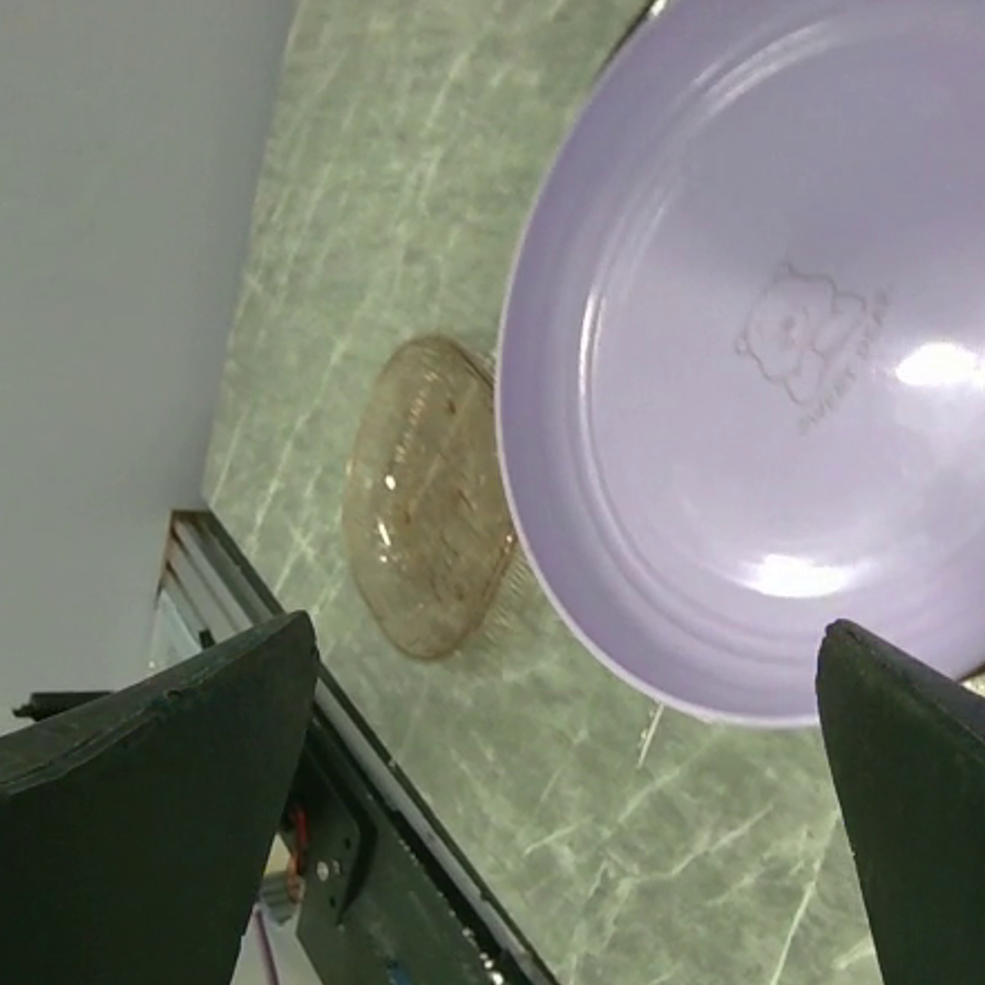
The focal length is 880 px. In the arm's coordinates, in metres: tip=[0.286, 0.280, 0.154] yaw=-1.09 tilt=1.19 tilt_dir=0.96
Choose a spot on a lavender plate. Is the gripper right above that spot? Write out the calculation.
Lavender plate: pixel (858, 304)
Going straight down, the gripper lands at: (964, 628)
Error right in the picture ≈ -0.002 m
Error up in the picture ≈ 0.081 m
Picture right, in the arm's axes = (cos(yaw), sin(yaw)) = (cos(-1.09), sin(-1.09)) = (0.462, -0.887)
Picture up, in the arm's axes = (-sin(yaw), cos(yaw)) = (0.887, 0.462)
Move = error right × picture right + error up × picture up = -0.002 × (0.462, -0.887) + 0.081 × (0.887, 0.462) = (0.071, 0.039) m
Goal = tip + move = (0.286, 0.280) + (0.071, 0.039) = (0.357, 0.319) m
Length of the move = √(0.071² + 0.039²) = 0.081 m
Lined up (within 0.02 m)? 0.081 ≥ 0.02, so no
